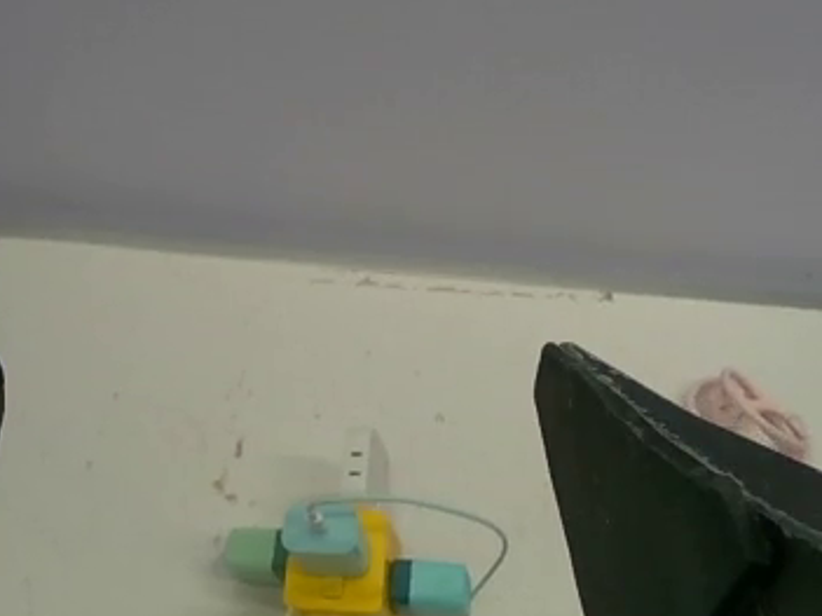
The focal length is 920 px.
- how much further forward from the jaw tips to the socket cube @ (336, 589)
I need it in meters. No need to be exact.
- 0.11 meters
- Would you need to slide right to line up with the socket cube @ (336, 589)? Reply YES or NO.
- YES
